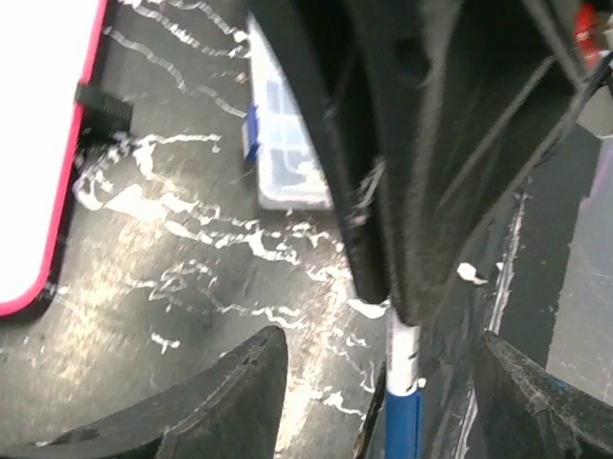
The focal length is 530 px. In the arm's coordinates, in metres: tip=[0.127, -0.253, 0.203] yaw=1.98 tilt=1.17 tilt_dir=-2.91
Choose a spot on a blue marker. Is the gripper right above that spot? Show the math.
Blue marker: pixel (404, 401)
Spot straight below the gripper: (256, 375)
Offset right in the image: about 0.020 m
Offset up in the image: about -0.017 m
Image right, in the arm's axes = (cos(yaw), sin(yaw)) = (cos(1.98), sin(1.98)) = (-0.398, 0.917)
Image up, in the arm's axes = (-sin(yaw), cos(yaw)) = (-0.917, -0.398)
Move = offset right * image right + offset up * image up = 0.020 * (-0.398, 0.917) + (-0.017) * (-0.917, -0.398) = (0.008, 0.025) m
Target = tip + move = (0.127, -0.253) + (0.008, 0.025) = (0.135, -0.228) m
Length of the move = sqrt(0.008^2 + 0.025^2) = 0.026 m
Lined up (within 0.02 m)? 0.026 >= 0.02, so no
